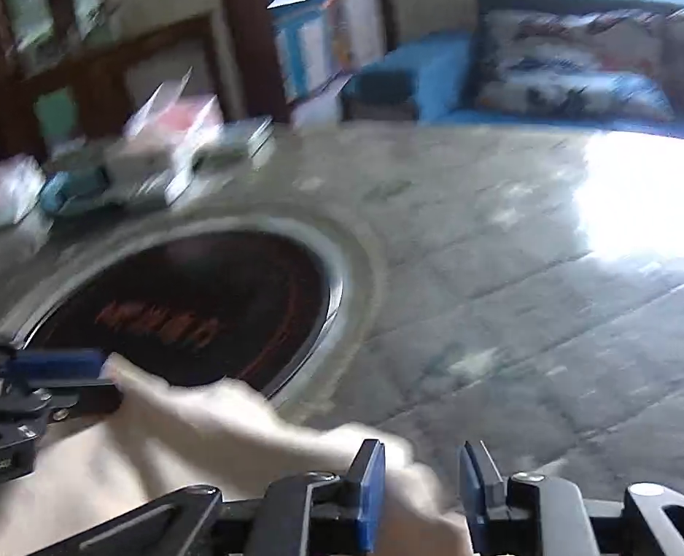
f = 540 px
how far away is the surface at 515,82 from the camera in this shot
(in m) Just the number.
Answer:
1.58
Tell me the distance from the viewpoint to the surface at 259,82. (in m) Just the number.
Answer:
2.66
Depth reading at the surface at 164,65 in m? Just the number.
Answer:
2.59
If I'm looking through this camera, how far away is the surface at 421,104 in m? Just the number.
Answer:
1.39
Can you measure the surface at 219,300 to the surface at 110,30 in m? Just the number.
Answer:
2.80
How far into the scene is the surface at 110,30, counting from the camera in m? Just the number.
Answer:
2.50
